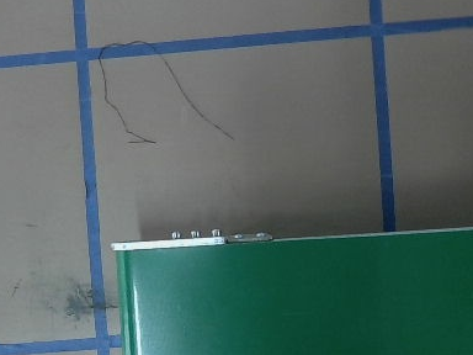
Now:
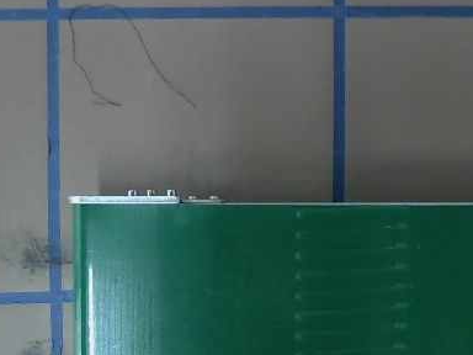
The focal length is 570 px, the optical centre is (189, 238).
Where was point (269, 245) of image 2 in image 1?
[321, 282]
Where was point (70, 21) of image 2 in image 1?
[100, 61]
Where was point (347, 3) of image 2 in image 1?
[385, 20]
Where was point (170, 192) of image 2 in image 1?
[215, 233]
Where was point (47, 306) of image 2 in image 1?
[94, 352]
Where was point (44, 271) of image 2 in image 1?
[90, 317]
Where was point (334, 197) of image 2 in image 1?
[385, 223]
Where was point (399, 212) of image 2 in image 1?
[459, 239]
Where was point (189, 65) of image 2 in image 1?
[223, 97]
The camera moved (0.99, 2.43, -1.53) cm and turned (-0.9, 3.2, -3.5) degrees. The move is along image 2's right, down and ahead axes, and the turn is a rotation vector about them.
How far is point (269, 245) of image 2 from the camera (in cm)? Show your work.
Same point in image 1: (321, 282)
Lens distortion: small
Without the rotation = (321, 282) rotated by (0.9, -3.2, 3.5) degrees = (285, 279)
Shift in y = 279 − 245 = 34 px
Pixels from centre = 279 − 238 = 41 px
Depth = (focal length × move down − pixels from centre × move ahead) / shift = (570 × 2.43 − 41 × (-1.53)) / 34 = (1385.1 − (-62.73)) / 34 = 1447.83 / 34 = 42.6 cm
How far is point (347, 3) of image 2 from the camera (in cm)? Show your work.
Same point in image 1: (385, 20)
Lens distortion: small
Without the rotation = (385, 20) rotated by (0.9, -3.2, 3.5) degrees = (364, 25)
Shift in y = 25 − 3 = 22 px
Pixels from centre = 25 − 238 = -213 px
Depth = (focal length × move down − pixels from centre × move ahead) / shift = (570 × 2.43 − (-213) × (-1.53)) / 22 = (1385.1 − 325.89) / 22 = 1059.21 / 22 = 48.1 cm
